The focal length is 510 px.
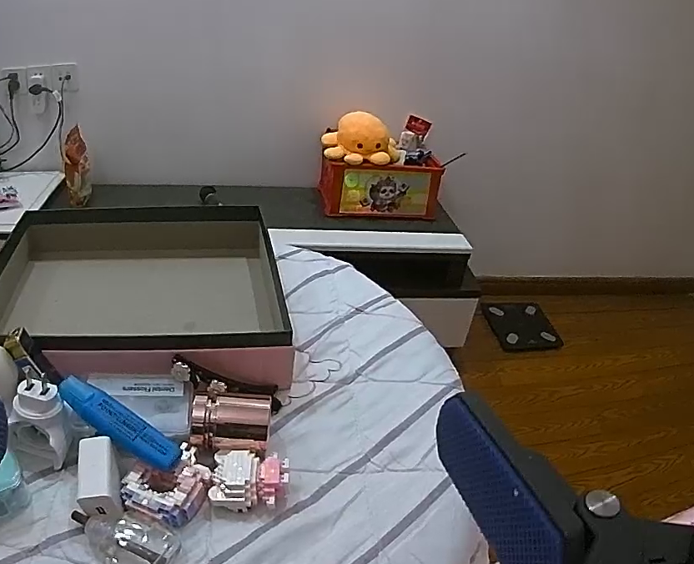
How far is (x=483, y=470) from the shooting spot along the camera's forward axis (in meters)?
0.10

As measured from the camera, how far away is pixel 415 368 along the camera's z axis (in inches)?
18.35

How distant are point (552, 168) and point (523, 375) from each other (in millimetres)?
724

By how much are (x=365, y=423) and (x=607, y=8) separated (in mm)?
1743

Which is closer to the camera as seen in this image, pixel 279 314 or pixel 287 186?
pixel 279 314

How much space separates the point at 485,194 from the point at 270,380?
4.846 feet

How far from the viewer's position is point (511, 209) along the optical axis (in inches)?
70.27

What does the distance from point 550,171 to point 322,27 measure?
0.95m

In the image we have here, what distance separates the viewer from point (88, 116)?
132.9 centimetres

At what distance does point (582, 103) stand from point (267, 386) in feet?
5.49

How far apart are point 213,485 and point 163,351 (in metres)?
0.11

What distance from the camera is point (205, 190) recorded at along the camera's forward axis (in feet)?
4.65

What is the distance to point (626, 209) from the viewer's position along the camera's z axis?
189.7cm

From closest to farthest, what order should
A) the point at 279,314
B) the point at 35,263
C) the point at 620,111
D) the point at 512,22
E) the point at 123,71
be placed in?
the point at 279,314 → the point at 35,263 → the point at 123,71 → the point at 512,22 → the point at 620,111

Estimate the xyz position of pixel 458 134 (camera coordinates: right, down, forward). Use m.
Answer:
(0.376, -0.462, 1.601)

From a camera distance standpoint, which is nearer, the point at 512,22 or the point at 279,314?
the point at 279,314

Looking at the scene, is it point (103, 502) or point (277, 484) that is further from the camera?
point (277, 484)

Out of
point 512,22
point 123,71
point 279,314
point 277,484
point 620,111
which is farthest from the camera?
point 620,111

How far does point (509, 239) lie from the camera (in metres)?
1.85

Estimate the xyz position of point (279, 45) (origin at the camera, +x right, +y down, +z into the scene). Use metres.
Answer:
(-0.167, -0.671, 1.350)

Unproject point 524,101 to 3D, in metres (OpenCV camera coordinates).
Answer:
(0.619, -0.576, 1.582)

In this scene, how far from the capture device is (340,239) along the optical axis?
1328 millimetres

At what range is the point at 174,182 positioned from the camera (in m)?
1.50
